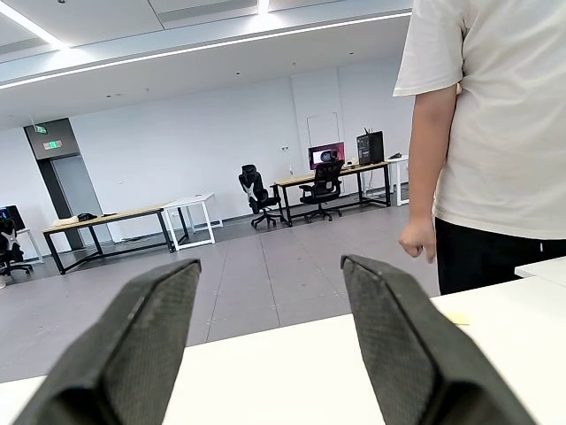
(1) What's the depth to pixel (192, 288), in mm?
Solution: Around 95 mm
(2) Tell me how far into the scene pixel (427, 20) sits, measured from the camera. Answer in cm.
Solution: Around 51.5 cm
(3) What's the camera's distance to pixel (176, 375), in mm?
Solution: Around 82 mm
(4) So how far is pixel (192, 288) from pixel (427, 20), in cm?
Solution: Around 68.3 cm
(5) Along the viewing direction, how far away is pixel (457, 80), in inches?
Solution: Around 21.3 in
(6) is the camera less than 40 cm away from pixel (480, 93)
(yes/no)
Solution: No
